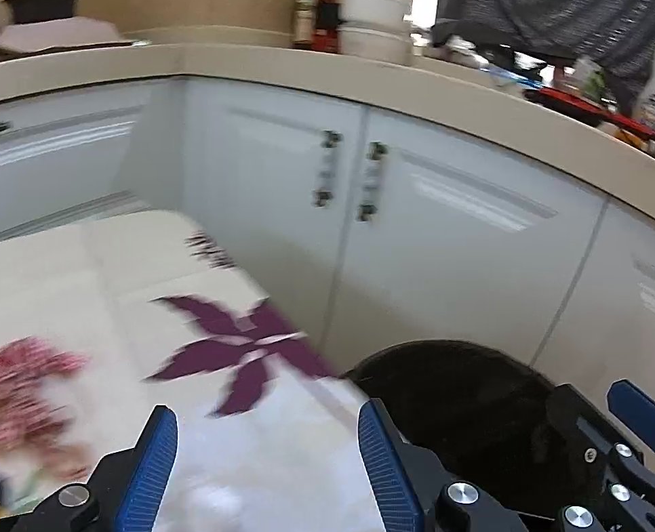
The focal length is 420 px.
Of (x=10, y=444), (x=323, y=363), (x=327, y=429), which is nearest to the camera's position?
(x=10, y=444)

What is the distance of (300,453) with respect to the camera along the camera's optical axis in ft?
0.629

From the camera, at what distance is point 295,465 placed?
0.185m

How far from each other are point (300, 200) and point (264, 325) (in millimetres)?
423

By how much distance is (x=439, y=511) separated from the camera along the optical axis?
72 millimetres

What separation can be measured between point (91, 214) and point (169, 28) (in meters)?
0.512

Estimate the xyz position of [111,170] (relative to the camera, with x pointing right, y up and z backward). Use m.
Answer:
(-0.387, 0.185, -0.676)

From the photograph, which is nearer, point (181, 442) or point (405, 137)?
point (181, 442)

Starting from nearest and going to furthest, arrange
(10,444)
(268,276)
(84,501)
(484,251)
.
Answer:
(84,501) < (10,444) < (484,251) < (268,276)

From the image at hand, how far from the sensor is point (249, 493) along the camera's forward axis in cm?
16.7

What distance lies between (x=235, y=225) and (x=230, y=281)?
1.589ft

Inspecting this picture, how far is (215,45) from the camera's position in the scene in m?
0.639

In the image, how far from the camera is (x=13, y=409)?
0.504ft

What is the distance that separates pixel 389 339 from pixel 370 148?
303 mm

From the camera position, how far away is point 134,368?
0.220 meters

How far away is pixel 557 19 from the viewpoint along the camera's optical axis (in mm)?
801

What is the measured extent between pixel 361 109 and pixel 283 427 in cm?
47.1

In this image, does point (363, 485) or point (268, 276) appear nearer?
point (363, 485)

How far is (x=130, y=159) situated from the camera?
0.701 m

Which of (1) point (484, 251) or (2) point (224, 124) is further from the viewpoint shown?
(2) point (224, 124)

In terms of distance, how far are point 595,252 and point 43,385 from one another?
56.0cm

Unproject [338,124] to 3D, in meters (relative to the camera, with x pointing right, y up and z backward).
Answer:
(0.020, 0.207, -0.585)

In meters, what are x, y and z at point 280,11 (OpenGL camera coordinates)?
(-0.094, 0.654, -0.915)
